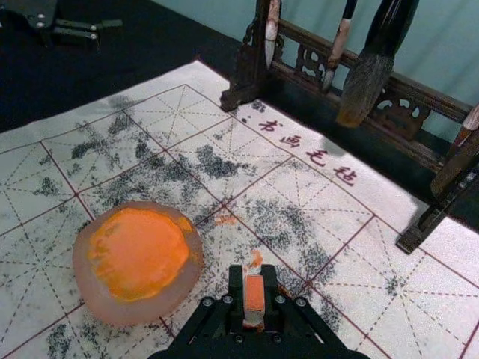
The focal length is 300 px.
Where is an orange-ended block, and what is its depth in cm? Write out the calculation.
Location: (255, 284)
Edges: (254, 275), (254, 310)
Apparent span = 310 - 275 = 35 px
Real span ≈ 1.6 cm
Distance = focal length × real span / apparent span = 300 × 1.6 / 35 = 13.7 cm
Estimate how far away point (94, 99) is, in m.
0.383
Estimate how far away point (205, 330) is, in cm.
11.8
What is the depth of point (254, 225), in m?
0.262
